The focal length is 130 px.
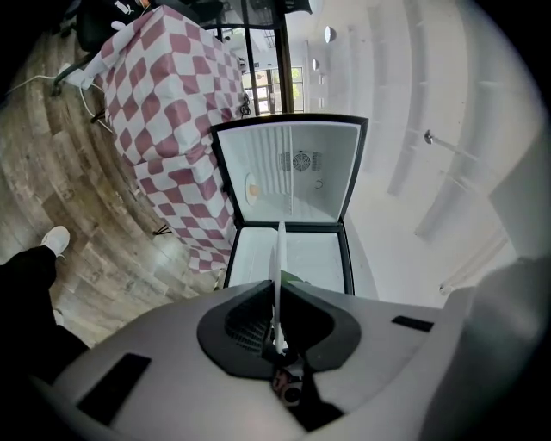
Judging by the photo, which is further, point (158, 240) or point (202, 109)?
point (158, 240)

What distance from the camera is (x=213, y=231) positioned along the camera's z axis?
485 millimetres

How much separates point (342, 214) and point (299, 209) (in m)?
0.19

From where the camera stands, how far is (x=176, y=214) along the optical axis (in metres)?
0.45

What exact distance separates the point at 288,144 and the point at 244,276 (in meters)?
0.56

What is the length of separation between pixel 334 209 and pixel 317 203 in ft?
0.31

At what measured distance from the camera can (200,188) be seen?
1.169 ft

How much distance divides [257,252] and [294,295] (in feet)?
1.31

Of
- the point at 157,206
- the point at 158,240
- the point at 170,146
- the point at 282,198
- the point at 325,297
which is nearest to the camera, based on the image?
the point at 325,297

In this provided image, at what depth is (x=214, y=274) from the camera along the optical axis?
159.2 centimetres

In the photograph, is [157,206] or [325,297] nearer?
[325,297]

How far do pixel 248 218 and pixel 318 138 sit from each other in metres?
0.47

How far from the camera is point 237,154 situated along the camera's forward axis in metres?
0.45

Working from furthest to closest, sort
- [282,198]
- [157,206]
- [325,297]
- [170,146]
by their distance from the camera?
[282,198]
[157,206]
[170,146]
[325,297]

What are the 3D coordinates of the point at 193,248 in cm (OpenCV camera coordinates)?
(-46.3, 16.4, 65.4)

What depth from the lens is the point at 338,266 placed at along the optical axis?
0.42 m

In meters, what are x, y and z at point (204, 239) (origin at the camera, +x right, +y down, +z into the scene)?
(-0.319, 0.092, 0.540)

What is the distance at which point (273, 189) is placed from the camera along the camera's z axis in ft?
2.24

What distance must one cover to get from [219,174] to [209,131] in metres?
0.15

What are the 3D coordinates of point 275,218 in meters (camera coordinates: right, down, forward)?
(-0.001, -0.005, 0.565)

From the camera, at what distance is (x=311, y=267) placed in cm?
42.5

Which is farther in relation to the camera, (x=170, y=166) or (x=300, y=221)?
(x=300, y=221)

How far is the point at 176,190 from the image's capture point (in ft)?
1.21
